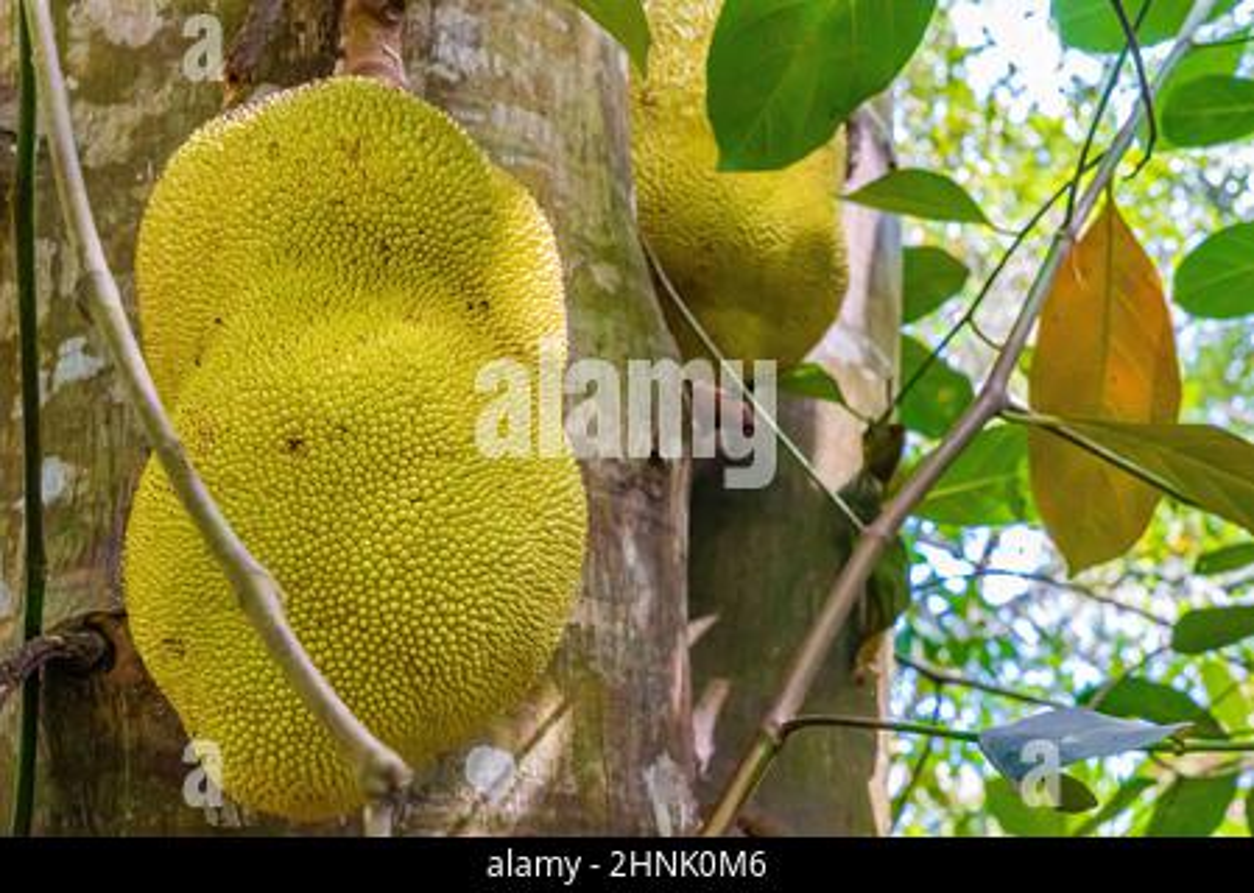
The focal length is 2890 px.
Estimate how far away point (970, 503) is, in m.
1.60
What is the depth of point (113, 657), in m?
1.11
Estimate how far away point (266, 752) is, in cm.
101.1
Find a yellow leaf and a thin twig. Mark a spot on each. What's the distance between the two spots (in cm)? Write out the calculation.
Yellow leaf: pixel (1104, 386), depth ~ 135.6 cm
Thin twig: pixel (984, 291), depth ~ 129.8 cm
Difference in the image plane ~ 7.6 cm
Depth difference = 135.6 - 129.8 = 5.8 cm
Distance = sqrt(difference in the image plane**2 + depth difference**2) = sqrt(7.6**2 + 5.8**2) = 9.6 cm
